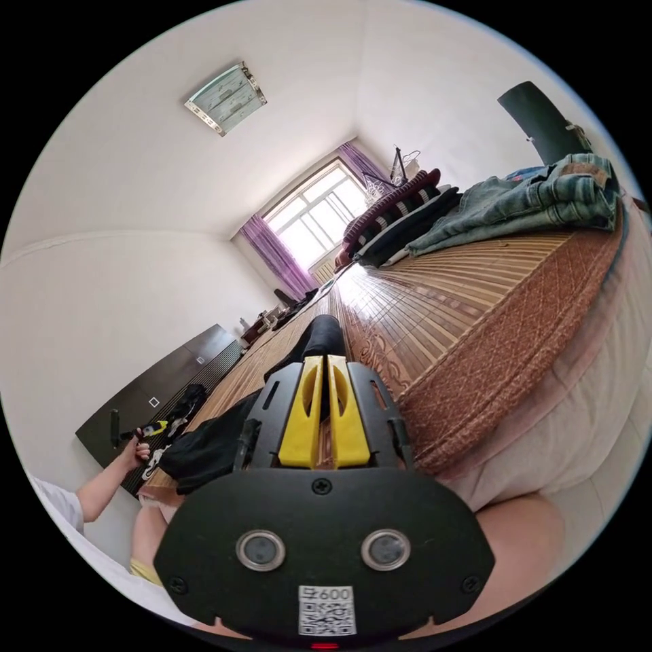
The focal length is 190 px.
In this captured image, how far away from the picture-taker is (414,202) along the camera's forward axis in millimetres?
514

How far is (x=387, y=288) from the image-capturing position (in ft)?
1.249

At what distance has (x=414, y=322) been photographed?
206 mm

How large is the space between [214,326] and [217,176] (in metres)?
2.578

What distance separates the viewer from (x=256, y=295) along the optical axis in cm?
401.5

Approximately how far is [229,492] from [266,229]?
17.047 feet

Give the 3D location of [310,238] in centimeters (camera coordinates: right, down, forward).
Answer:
(-38.8, -240.9, 453.8)

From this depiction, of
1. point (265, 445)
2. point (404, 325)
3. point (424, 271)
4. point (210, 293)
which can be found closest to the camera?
point (265, 445)

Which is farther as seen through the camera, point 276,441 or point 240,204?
point 240,204

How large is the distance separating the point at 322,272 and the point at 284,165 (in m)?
2.734

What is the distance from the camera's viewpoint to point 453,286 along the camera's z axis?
19.7cm

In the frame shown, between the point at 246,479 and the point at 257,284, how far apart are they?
4.754m

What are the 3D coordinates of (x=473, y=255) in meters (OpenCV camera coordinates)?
(0.219, -0.114, 0.215)

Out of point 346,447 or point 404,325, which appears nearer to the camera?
point 346,447

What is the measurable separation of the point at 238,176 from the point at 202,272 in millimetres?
1938

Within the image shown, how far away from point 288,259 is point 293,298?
1.002 meters

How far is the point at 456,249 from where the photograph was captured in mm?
279

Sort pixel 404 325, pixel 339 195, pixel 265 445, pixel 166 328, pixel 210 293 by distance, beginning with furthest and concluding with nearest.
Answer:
1. pixel 339 195
2. pixel 210 293
3. pixel 166 328
4. pixel 404 325
5. pixel 265 445

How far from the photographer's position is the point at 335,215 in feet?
14.258

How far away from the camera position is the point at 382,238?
563 mm

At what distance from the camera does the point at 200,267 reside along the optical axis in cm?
287.6

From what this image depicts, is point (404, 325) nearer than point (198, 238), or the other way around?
point (404, 325)

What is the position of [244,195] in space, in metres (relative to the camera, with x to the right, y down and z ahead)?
(-1.717, -2.930, 3.228)
